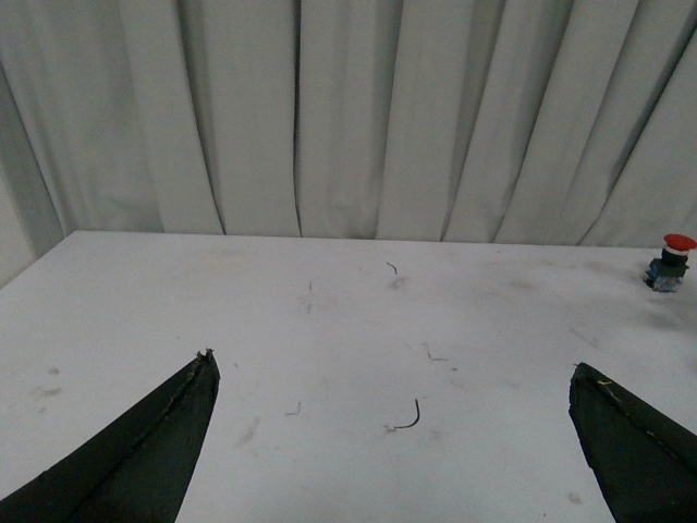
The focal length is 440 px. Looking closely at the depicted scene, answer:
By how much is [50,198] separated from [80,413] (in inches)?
16.34

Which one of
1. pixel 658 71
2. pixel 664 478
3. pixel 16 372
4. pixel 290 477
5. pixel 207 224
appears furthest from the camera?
pixel 207 224

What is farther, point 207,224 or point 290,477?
point 207,224

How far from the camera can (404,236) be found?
0.697 metres

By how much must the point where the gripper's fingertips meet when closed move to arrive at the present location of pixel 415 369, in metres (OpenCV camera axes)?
(0.061, 0.086, 0.357)

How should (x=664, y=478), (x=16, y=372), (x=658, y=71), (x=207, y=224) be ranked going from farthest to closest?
(x=207, y=224), (x=658, y=71), (x=16, y=372), (x=664, y=478)

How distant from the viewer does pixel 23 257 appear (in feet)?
2.002

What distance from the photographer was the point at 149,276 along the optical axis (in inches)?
23.37

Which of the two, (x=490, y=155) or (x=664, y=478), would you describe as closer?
(x=664, y=478)

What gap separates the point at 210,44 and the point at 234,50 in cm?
3.0

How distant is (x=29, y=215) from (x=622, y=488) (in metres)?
0.752

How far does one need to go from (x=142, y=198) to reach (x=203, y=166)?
5.05 inches

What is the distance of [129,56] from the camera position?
53.0 centimetres

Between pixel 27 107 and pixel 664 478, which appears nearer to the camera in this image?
pixel 664 478

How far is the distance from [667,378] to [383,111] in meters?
0.455

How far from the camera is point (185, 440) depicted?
0.279ft

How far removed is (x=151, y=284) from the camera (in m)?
0.577

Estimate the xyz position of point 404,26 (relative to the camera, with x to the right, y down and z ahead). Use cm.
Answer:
(6.6, -28.4, 50.9)

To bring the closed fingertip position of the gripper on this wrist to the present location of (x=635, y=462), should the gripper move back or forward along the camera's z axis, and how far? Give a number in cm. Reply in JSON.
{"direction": "back", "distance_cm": 2.2}

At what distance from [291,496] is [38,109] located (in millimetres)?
598

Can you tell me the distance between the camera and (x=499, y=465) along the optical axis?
365 millimetres

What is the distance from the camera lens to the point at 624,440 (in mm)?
82

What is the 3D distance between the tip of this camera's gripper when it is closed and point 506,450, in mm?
335

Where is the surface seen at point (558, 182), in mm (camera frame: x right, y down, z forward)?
(300, -122, 620)

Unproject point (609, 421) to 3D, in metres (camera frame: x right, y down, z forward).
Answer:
(0.052, 0.031, 0.086)

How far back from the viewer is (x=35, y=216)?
630 mm

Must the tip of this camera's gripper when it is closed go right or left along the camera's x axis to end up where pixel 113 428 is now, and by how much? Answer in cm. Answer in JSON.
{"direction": "left", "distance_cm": 4.9}
